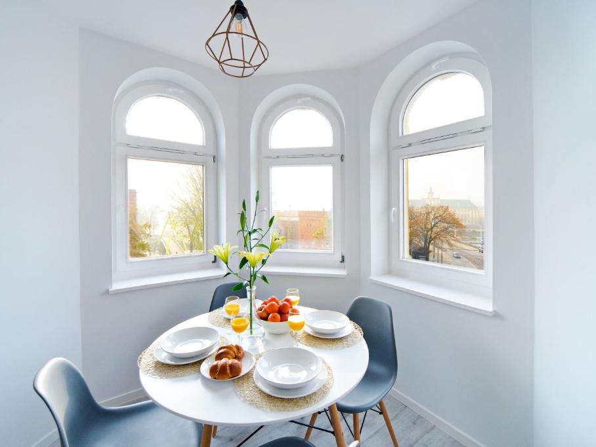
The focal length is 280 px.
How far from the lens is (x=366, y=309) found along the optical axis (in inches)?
73.2

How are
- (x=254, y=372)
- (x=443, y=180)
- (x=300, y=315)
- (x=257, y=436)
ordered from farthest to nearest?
(x=443, y=180)
(x=257, y=436)
(x=300, y=315)
(x=254, y=372)

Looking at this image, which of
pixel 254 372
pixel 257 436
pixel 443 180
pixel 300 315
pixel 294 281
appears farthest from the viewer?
pixel 294 281

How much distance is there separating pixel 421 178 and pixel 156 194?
7.33 feet

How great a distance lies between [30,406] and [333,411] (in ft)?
5.74

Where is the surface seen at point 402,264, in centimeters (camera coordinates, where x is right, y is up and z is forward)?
(88, -35, 237)

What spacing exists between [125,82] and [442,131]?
2405mm

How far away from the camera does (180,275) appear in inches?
97.4

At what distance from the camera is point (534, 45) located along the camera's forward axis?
1.39 m

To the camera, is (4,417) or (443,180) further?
(443,180)

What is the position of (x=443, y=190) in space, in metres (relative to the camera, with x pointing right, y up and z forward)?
(1.09, 0.25, 2.10)

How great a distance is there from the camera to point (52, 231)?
5.80 ft

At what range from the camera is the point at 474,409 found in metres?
1.67

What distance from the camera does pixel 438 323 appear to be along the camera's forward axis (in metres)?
1.86

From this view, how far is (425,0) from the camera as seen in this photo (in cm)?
164

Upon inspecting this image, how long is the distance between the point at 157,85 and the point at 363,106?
69.4 inches

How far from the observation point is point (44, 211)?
172cm

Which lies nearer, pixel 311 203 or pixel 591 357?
pixel 591 357

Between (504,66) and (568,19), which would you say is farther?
(504,66)

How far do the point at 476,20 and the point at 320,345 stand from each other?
6.71ft

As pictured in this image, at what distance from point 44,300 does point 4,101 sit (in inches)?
44.7

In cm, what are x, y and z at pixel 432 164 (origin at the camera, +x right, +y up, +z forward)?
(103, 45, 216)

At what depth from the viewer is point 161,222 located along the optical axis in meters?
2.49
